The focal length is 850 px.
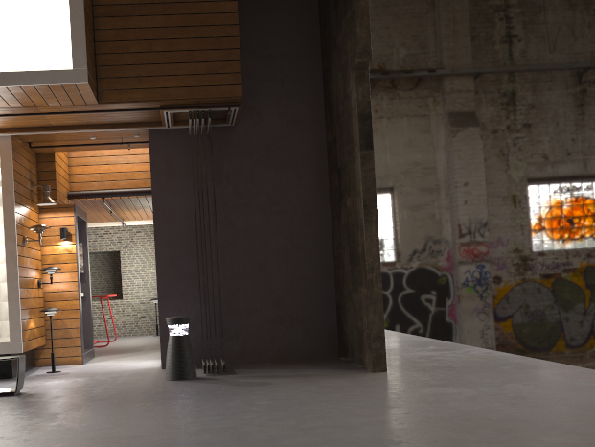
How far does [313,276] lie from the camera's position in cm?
1085

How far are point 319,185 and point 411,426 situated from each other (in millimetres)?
5779

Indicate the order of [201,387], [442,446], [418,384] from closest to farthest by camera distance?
[442,446] < [418,384] < [201,387]

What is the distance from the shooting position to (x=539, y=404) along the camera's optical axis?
20.2 ft

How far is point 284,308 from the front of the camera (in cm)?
1077

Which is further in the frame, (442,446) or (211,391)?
(211,391)

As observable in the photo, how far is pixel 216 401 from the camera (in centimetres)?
719

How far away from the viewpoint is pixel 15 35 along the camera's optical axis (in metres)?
10.0

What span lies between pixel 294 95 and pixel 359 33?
7.28 ft

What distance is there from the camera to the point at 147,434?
567 centimetres

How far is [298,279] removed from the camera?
1082 centimetres

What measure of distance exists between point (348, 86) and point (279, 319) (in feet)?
10.2

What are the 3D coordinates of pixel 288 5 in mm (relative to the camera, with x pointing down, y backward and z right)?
(-2789, -11092, -118)

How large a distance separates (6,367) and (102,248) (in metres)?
9.58

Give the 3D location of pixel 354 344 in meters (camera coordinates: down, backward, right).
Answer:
(1.40, -9.78, 0.65)

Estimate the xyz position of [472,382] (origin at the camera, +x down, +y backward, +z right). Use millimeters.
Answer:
(1421, -7626, 1567)

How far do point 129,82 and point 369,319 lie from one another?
367cm

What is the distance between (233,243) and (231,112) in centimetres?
174

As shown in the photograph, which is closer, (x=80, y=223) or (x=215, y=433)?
(x=215, y=433)

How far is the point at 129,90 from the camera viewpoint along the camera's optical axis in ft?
30.6

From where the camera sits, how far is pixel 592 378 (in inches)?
294

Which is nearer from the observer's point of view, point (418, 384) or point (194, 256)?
point (418, 384)

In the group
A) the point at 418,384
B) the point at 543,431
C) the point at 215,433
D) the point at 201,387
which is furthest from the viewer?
the point at 201,387
